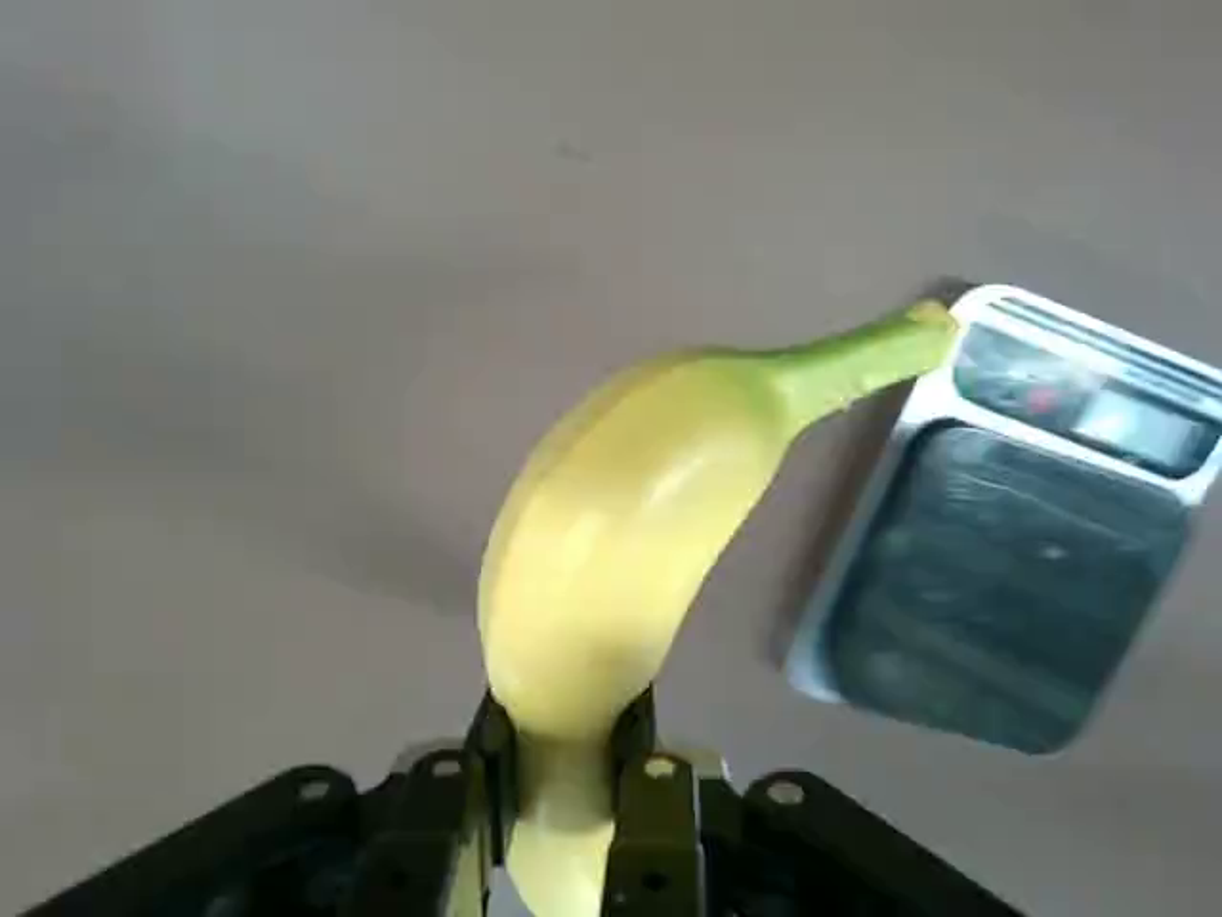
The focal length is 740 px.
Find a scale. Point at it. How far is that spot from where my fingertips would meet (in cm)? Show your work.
Where the fingertips would meet: pixel (575, 709), depth ~ 15.6 cm
Scale: pixel (1012, 574), depth ~ 33.6 cm
Ahead = object depth - fingertip depth = 33.6 - 15.6 = 18.0 cm
Right of the fingertips ~ 19.0 cm
Down from the fingertips ~ -0.3 cm
Straight-line distance = sqrt(ahead**2 + right**2 + down**2) = sqrt(18.0**2 + 19.0**2 + (-0.3)**2) = 26.2 cm
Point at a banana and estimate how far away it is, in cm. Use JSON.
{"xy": [631, 518], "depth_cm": 11.9}
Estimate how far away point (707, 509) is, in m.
0.13
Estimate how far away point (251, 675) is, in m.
0.35
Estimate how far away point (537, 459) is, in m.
0.13
